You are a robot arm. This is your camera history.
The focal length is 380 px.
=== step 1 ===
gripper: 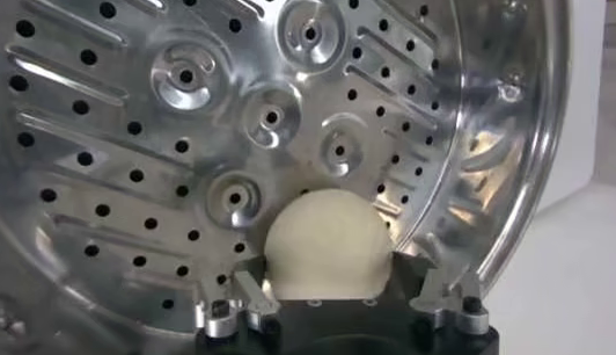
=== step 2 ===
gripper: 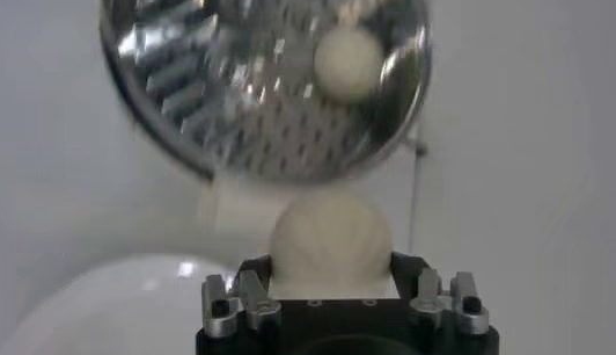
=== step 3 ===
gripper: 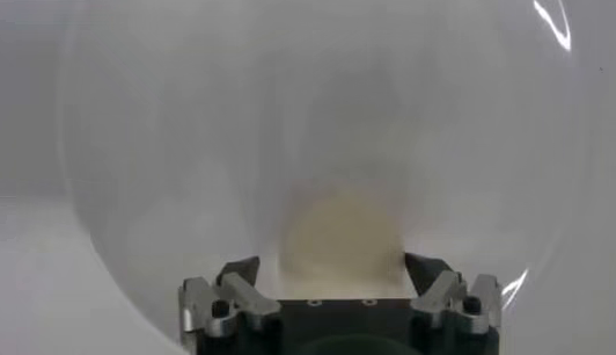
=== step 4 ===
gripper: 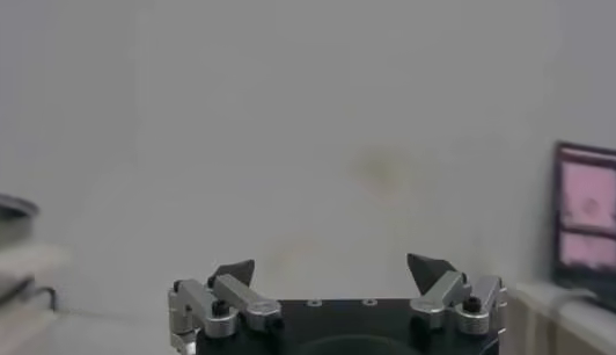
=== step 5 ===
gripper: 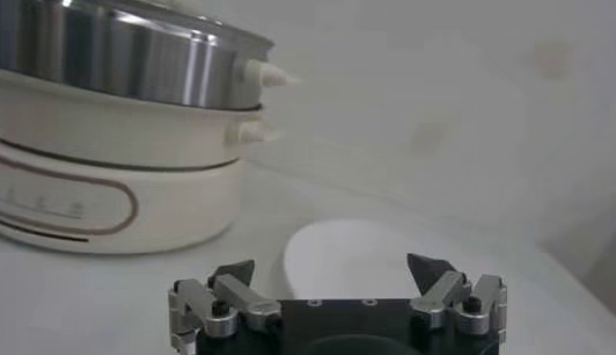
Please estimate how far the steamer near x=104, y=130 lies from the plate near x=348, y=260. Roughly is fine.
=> 28 centimetres
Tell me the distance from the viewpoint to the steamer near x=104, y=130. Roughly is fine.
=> 31 centimetres
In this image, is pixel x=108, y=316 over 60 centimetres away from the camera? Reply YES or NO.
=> NO
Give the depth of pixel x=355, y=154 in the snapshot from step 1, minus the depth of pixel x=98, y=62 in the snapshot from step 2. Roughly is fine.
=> -20 centimetres
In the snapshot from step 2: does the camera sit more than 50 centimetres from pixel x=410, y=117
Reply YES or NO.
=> NO
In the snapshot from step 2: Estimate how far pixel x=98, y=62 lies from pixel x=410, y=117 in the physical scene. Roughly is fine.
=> 37 centimetres
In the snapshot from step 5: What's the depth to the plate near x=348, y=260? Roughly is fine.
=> 44 centimetres
